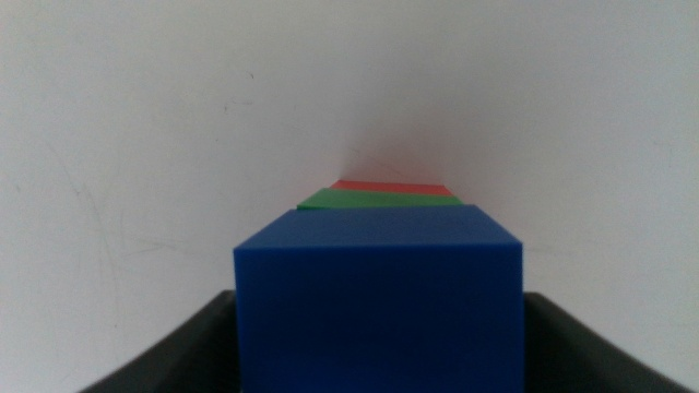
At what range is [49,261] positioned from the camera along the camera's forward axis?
0.234 m

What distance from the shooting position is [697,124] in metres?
0.218

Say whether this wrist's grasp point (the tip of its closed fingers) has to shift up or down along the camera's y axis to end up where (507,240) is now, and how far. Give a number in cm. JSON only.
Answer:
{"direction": "up", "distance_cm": 2.4}

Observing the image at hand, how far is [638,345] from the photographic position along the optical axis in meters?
0.226

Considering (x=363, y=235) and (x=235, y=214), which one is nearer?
(x=363, y=235)

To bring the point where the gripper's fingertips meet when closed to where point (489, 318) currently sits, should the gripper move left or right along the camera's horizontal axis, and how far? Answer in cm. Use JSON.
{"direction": "right", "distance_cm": 2.0}

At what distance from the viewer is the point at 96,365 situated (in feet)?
0.774

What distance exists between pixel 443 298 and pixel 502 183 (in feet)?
0.479

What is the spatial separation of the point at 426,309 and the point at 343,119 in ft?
0.485

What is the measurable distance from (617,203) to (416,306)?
6.83 inches

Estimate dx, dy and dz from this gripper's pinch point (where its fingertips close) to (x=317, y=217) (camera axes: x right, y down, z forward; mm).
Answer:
(-14, -27, 14)

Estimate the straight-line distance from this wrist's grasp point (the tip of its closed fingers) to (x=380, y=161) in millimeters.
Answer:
117

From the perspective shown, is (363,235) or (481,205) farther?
(481,205)

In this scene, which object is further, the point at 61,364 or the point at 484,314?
the point at 61,364

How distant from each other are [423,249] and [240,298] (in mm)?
34

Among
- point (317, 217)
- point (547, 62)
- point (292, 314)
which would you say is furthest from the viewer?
point (547, 62)

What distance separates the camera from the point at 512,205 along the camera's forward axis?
8.79 inches

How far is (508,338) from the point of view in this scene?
0.091 metres

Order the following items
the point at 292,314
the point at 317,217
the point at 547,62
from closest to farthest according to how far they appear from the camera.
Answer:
the point at 292,314
the point at 317,217
the point at 547,62

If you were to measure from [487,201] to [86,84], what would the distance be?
19.1 centimetres

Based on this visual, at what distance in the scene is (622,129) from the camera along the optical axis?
0.722 ft

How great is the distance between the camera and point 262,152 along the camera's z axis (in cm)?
22.8

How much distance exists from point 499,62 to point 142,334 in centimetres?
20.7

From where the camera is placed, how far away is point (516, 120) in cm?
22.1

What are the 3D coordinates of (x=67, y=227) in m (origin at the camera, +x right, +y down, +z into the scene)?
(-0.129, 0.013, 0.233)

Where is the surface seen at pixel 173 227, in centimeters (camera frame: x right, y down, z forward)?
(-7.9, 1.3, 23.1)

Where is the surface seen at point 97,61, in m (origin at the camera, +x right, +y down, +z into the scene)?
(-0.112, -0.063, 0.228)
